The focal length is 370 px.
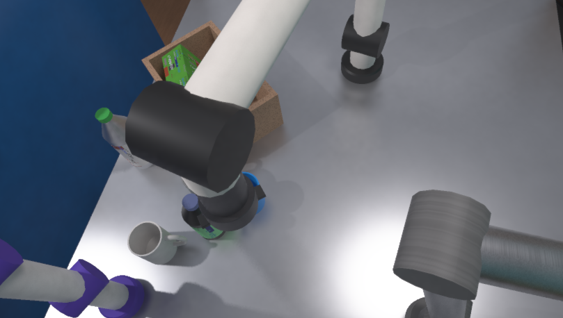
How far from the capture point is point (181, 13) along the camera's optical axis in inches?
86.41

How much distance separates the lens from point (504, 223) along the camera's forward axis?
0.74m

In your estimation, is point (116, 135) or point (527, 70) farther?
point (527, 70)

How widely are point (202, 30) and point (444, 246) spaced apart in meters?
0.82

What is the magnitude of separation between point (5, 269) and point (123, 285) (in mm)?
348

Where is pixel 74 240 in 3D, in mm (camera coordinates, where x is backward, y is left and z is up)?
(-1273, 716, -282)

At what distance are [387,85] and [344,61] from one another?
0.12 meters

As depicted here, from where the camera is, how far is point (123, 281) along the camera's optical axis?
74.3cm

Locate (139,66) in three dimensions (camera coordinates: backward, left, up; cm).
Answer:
(-148.7, 57.4, 37.6)

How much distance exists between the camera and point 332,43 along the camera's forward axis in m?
1.01

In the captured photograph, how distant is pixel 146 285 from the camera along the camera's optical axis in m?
0.77

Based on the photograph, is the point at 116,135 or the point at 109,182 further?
the point at 109,182

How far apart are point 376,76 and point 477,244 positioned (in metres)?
0.70

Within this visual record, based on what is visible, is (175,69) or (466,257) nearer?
(466,257)

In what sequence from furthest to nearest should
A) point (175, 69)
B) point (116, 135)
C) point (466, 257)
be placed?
1. point (175, 69)
2. point (116, 135)
3. point (466, 257)

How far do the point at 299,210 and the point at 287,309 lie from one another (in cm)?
20.3

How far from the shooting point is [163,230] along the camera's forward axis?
74.6 centimetres

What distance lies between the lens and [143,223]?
0.74m

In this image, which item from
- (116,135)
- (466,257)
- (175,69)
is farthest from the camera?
(175,69)

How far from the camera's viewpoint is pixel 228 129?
1.007 ft

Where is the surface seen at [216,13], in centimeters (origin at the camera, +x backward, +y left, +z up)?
(-111.5, 19.8, 44.2)

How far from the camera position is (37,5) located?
999 millimetres

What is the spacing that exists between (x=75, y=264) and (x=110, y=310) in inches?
6.43
